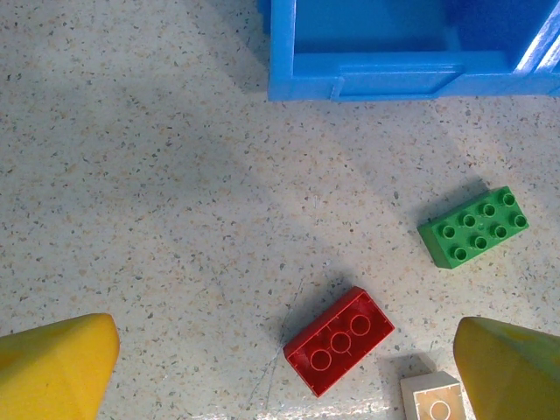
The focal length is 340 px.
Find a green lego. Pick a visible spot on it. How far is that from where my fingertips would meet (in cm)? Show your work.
Where the fingertips would meet: pixel (284, 334), depth ≈ 9.3 cm
Green lego: pixel (488, 219), depth ≈ 22.5 cm
Forward = object depth - fingertip depth = 22.5 - 9.3 = 13.2 cm
Right of the fingertips ≈ 13.8 cm
Down from the fingertips ≈ -2.8 cm
Total distance = √(forward² + right² + down²) = √(13.2² + 13.8² + (-2.8)²) = 19.3 cm
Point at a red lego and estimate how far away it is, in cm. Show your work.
Position in the image: (335, 341)
Opposite edges: (299, 374), (376, 305)
Span in pixels = √((376 - 299)² + (374 - 305)²) = 103 px
True span ≈ 6.3 cm
Depth = focal length × true span / span in pixels = 340 × 6.3 / 103 = 20.8 cm
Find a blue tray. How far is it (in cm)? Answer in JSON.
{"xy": [450, 65], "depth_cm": 19.4}
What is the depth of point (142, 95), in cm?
23.3
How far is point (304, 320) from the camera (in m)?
0.23
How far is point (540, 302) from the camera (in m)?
0.24
